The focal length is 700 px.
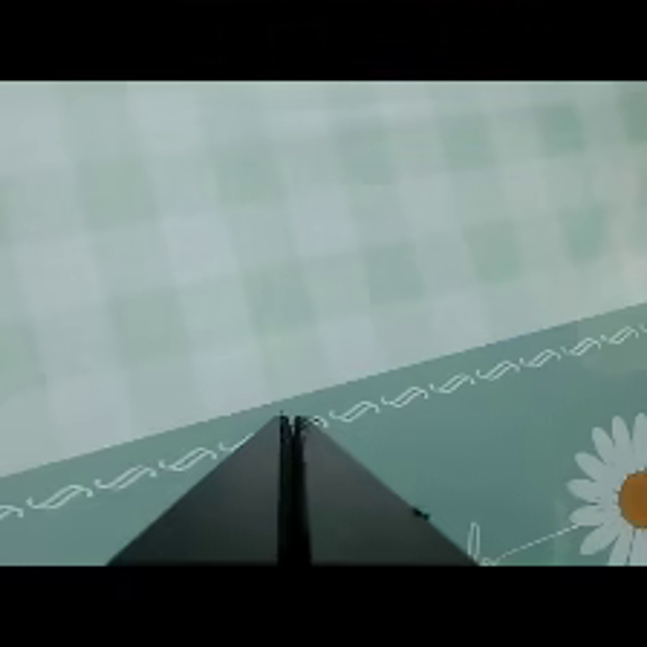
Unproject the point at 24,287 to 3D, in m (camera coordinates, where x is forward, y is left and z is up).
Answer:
(0.363, 0.145, 0.025)

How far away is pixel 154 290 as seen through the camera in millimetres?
384

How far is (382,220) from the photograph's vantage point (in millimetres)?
431

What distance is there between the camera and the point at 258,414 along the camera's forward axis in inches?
15.56

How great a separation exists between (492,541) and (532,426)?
0.079 meters

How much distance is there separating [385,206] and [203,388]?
0.160 metres

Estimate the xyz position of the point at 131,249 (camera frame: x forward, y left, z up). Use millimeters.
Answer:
(382, 94, 47)

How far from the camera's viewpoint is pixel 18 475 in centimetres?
35.3

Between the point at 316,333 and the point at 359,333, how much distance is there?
2.8cm

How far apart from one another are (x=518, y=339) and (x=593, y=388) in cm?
6.7

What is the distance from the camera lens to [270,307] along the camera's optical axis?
40.3 centimetres

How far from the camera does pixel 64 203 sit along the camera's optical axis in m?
0.373

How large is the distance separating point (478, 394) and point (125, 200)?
0.245 metres

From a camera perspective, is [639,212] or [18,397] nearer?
[18,397]

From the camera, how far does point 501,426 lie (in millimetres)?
446

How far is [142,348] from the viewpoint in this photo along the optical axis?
1.243 feet

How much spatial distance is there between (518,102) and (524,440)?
0.746ft

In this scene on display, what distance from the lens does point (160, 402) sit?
0.379 m

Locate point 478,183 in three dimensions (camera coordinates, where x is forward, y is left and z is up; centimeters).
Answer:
(45.5, -11.6, 9.9)
